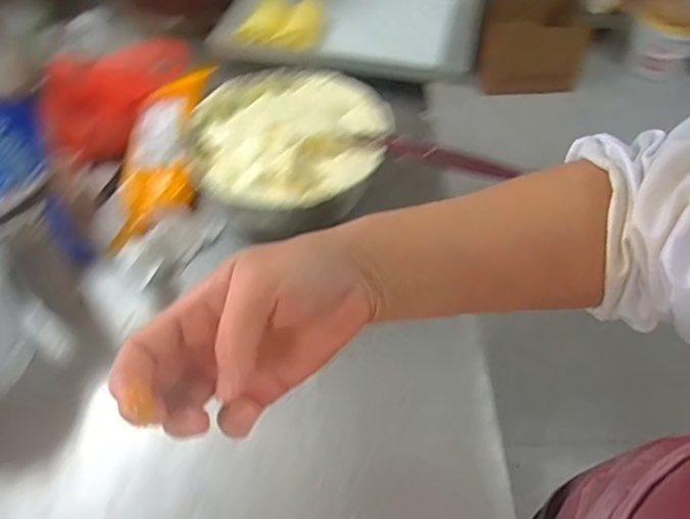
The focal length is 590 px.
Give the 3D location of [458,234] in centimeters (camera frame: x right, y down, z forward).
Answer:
(6.4, -1.4, 33.1)

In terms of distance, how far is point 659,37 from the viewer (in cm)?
195.2

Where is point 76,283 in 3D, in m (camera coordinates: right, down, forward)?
(-0.326, 0.029, 0.715)

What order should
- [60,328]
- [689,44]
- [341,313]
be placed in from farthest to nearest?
[689,44], [60,328], [341,313]

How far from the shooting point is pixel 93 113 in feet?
2.814

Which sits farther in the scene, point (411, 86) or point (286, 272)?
point (411, 86)

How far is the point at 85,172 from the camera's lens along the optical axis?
838 mm

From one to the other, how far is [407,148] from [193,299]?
520mm

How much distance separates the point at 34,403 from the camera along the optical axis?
678 mm

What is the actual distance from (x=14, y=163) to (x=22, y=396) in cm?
27.0

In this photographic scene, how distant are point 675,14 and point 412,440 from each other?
1.936m

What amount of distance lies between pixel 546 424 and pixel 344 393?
854 millimetres

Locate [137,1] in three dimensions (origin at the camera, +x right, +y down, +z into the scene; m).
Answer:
(-0.378, -0.469, 1.071)

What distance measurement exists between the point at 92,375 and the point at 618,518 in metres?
0.569

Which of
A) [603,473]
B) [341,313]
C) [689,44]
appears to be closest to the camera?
[341,313]

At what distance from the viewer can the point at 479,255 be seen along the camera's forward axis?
0.328 m

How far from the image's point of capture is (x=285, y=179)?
2.295 feet

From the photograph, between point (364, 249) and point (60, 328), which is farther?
point (60, 328)

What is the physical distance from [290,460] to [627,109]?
1877 millimetres

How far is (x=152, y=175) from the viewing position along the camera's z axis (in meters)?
0.816

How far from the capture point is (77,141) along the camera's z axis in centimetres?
84.8

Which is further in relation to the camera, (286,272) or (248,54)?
(248,54)

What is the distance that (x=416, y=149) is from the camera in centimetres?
74.2
